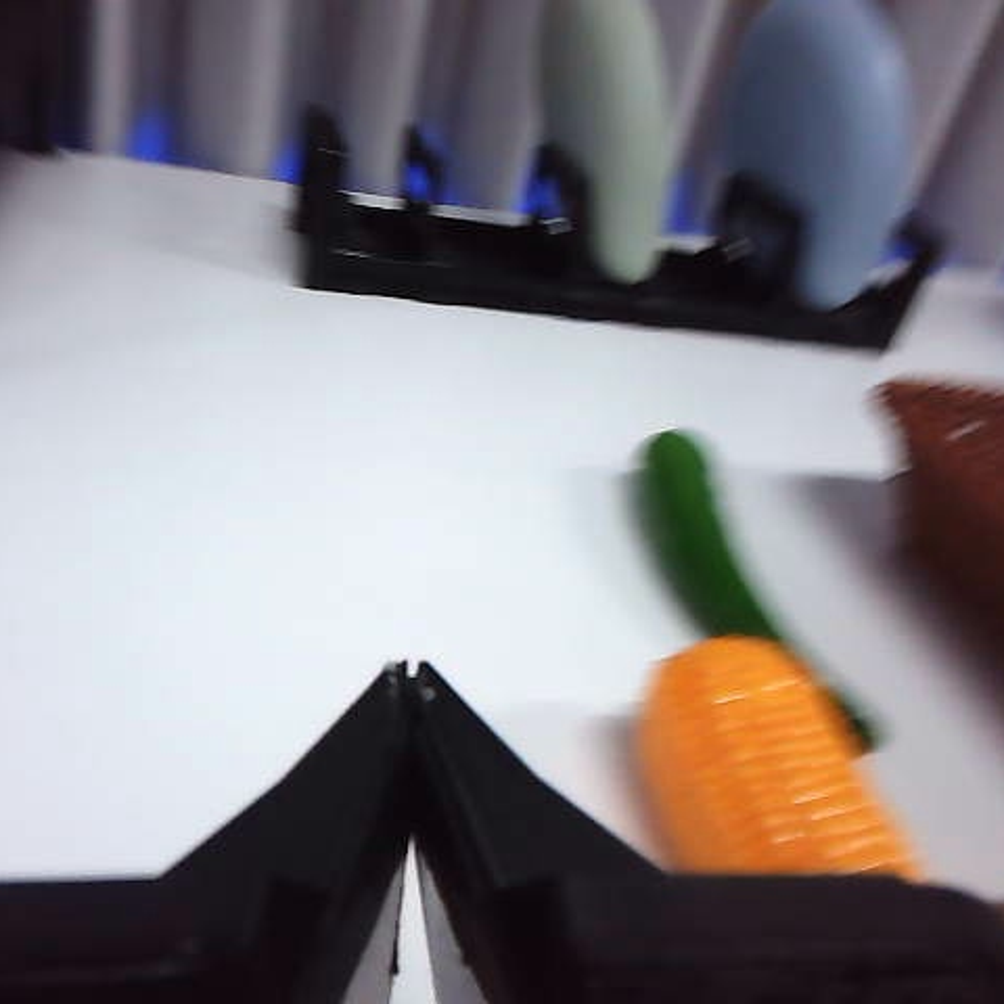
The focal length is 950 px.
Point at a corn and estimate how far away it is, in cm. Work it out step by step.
Location: (770, 762)
Opposite edges: (664, 832), (852, 738)
Size in the image = √((852 - 664)² + (832 - 738)²) = 210 px
Actual size ≈ 5.4 cm
Depth = focal length × actual size / size in the image = 950 × 5.4 / 210 = 24.4 cm
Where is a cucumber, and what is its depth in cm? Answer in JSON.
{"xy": [708, 557], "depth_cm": 35.4}
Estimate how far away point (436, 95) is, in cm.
75.0
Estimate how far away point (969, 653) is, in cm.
36.4
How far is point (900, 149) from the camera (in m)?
0.535
